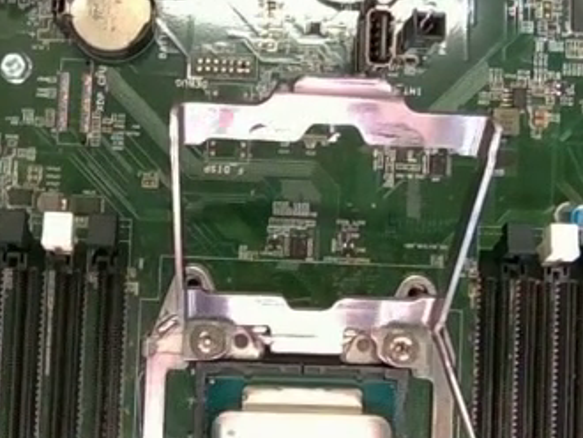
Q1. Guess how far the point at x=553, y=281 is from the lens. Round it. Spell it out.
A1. seventeen centimetres

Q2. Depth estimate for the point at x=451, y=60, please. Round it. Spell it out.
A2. eighteen centimetres

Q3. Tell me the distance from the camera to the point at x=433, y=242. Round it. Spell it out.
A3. eighteen centimetres

